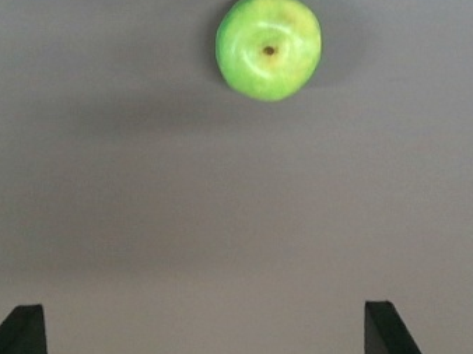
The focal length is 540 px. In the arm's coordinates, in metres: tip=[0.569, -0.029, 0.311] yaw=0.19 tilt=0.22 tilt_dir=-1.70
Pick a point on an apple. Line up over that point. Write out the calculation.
Apple: at (269, 44)
Where the gripper would land: (245, 87)
Offset right in the picture ~ 0.018 m
Offset up in the picture ~ 0.033 m
Picture right, in the arm's axes = (cos(yaw), sin(yaw)) = (cos(0.19), sin(0.19)) = (0.982, 0.189)
Picture up, in the arm's axes = (-sin(yaw), cos(yaw)) = (-0.189, 0.982)
Move = offset right * picture right + offset up * picture up = 0.018 * (0.982, 0.189) + 0.033 * (-0.189, 0.982) = (0.011, 0.036) m
Target = tip + move = (0.569, -0.029) + (0.011, 0.036) = (0.580, 0.007) m
Distance to move = sqrt(0.011**2 + 0.036**2) = 0.038 m
Lined up before the move (within 0.02 m)? 0.038 >= 0.02, so no
